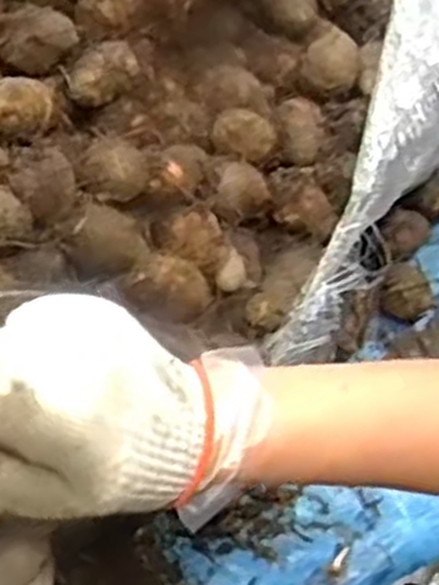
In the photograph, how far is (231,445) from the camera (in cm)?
39.8

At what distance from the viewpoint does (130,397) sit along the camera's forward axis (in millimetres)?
372

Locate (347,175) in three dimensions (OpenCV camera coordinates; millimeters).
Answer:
(80, -73, 578)

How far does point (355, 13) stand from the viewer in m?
0.630

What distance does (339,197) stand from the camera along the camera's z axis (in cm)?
58.3

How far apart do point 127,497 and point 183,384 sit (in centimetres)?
5.6

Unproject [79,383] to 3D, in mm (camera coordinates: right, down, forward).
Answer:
(-56, 36, 361)

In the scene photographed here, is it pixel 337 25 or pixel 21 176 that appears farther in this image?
pixel 337 25

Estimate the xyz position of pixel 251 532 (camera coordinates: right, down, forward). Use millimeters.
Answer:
(21, 162, 616)

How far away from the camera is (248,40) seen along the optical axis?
2.070 feet

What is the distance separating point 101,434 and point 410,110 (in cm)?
32.2

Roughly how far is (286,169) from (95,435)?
27.9 cm

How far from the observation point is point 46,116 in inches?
20.68

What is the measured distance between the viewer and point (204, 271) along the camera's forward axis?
21.66 inches

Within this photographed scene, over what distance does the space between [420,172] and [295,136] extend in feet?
0.300

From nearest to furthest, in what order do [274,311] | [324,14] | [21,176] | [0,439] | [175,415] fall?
[0,439], [175,415], [21,176], [274,311], [324,14]

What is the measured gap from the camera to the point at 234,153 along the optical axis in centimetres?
57.3

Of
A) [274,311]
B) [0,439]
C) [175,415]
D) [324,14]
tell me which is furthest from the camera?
[324,14]

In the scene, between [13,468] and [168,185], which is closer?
[13,468]

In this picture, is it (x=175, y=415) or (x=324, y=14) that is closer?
(x=175, y=415)

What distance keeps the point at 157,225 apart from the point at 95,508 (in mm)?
228

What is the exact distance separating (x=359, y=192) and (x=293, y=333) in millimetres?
98

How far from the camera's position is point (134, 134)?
1.845ft
